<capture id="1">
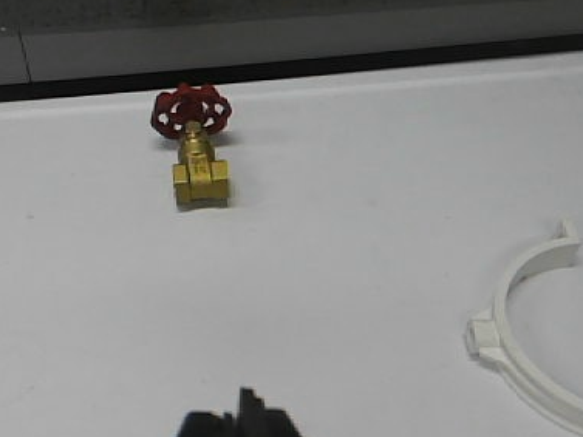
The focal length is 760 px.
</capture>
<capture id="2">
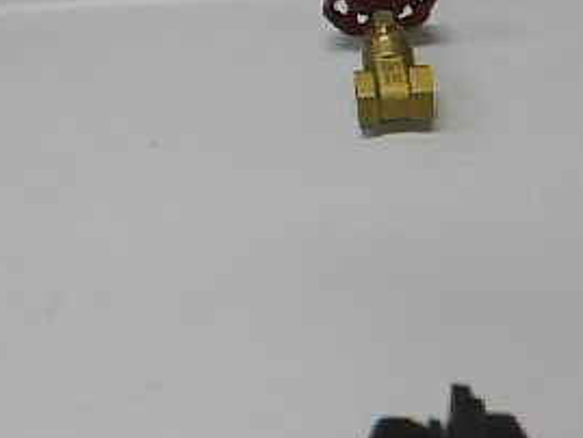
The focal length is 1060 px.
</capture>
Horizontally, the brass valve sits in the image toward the right.
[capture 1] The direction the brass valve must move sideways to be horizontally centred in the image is right.
